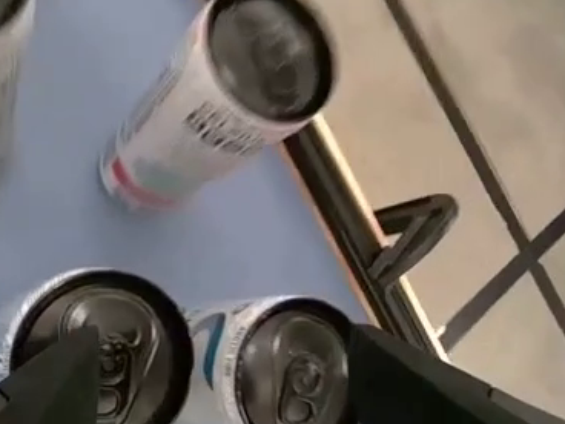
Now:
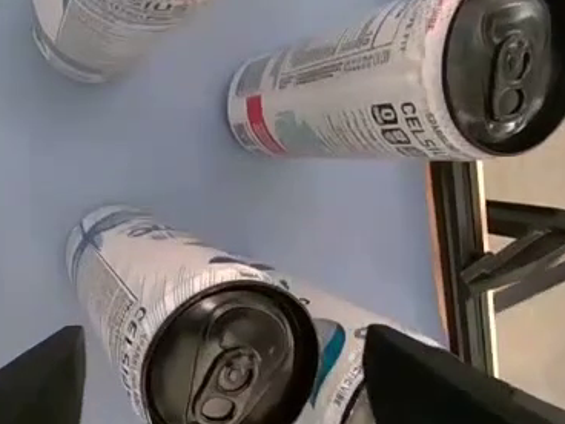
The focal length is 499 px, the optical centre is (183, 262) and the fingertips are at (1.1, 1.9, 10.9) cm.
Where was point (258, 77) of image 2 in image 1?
[114, 144]
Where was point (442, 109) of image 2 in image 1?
[228, 98]
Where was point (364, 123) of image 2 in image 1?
[186, 138]
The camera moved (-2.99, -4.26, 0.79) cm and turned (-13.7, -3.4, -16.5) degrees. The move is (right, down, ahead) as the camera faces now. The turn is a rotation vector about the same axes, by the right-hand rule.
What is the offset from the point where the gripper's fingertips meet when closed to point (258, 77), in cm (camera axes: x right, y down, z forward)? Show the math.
Same point in image 1: (114, 144)
Lens distortion: small
Without the rotation = (114, 144) rotated by (13.7, 3.4, 16.5) degrees = (196, -2)
Shift in y = -2 - 77 = -79 px
Pixels from centre = -2 - 262 = -264 px
Depth = (focal length * move down - pixels from centre * move ahead) / shift = (499 * (-4.26) - (-264) * 0.79) / (-79) = (-2125.74 - (-208.56)) / (-79) = -1917.18 / (-79) = 24.3 cm
Right of the camera = (x - centre x) * depth / focal length = (258 - 183) * 24.3 / 499 = 3.7 cm
Down from the camera = (y - centre y) * depth / focal length = (77 - 262) * 24.3 / 499 = -9.0 cm
From the fingertips = (right, down, depth) - fingertips = (3.7, -9.0, 24.3) - (1.1, 1.9, 10.9) = (2.6, -10.9, 13.4) cm
Between the fingers? no
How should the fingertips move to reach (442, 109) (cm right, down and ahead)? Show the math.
Same point in image 1: (228, 98)
Lens distortion: small
Without the rotation = (228, 98) rotated by (13.7, 3.4, 16.5) degrees = (334, -22)
Shift in y = -22 - 109 = -131 px
Pixels from centre = -22 - 262 = -284 px
Depth = (focal length * move down - pixels from centre * move ahead) / shift = (499 * (-4.26) - (-284) * 0.79) / (-131) = (-2125.74 - (-224.36)) / (-131) = -1901.38 / (-131) = 14.5 cm
Right of the camera = (x - centre x) * depth / focal length = (442 - 183) * 14.5 / 499 = 7.5 cm
Down from the camera = (y - centre y) * depth / focal length = (109 - 262) * 14.5 / 499 = -4.4 cm
From the fingertips = (right, down, depth) - fingertips = (7.5, -4.4, 14.5) - (1.1, 1.9, 10.9) = (6.4, -6.3, 3.6) cm
Between the fingers? no
